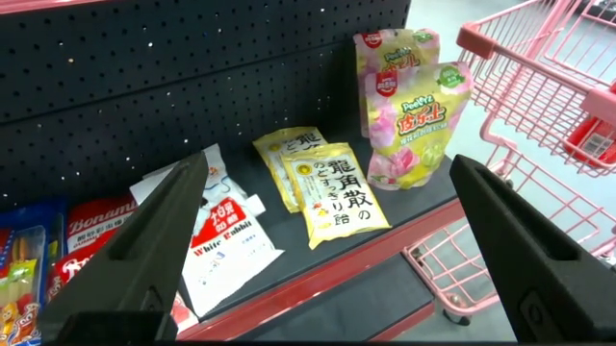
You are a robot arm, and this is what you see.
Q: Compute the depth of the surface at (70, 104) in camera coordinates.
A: 0.427 metres
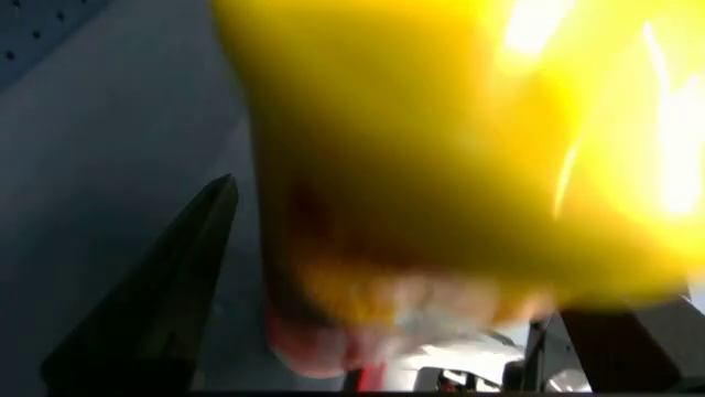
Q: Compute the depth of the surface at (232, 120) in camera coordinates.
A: 0.273 metres
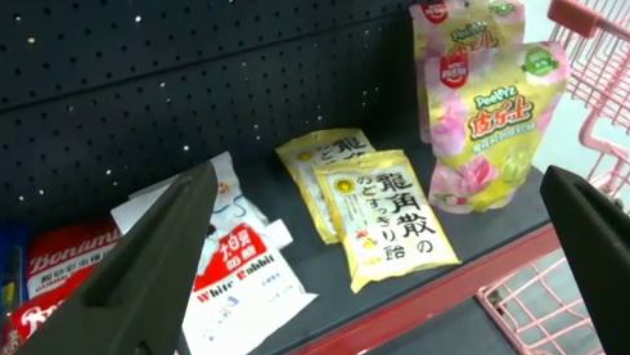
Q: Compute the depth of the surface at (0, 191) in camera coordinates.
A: 0.500 metres
